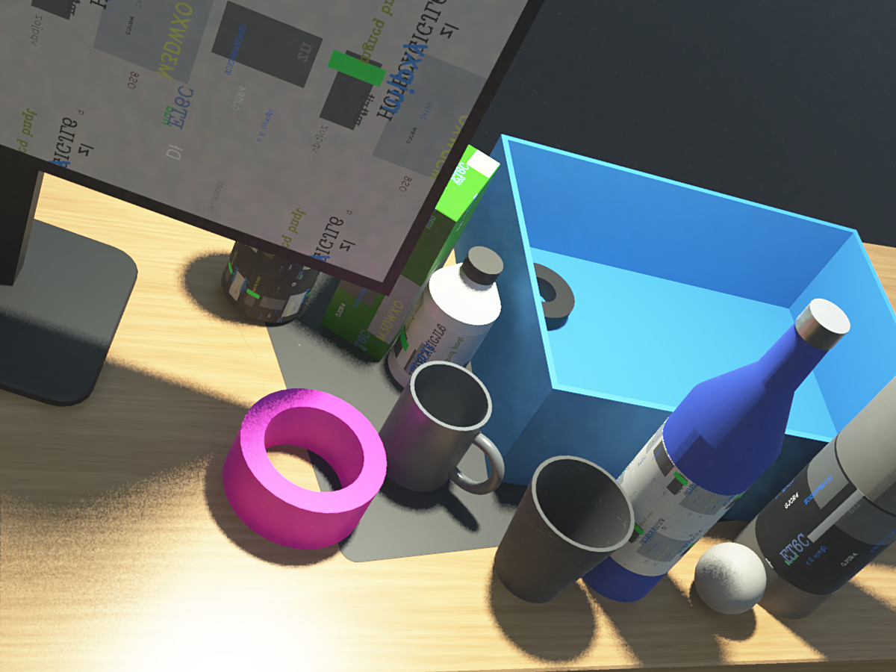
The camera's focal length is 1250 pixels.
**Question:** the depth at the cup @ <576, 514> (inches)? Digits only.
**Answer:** 37.8

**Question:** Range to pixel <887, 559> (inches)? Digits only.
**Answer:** 45.0

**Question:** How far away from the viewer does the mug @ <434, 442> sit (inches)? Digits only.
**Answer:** 36.8

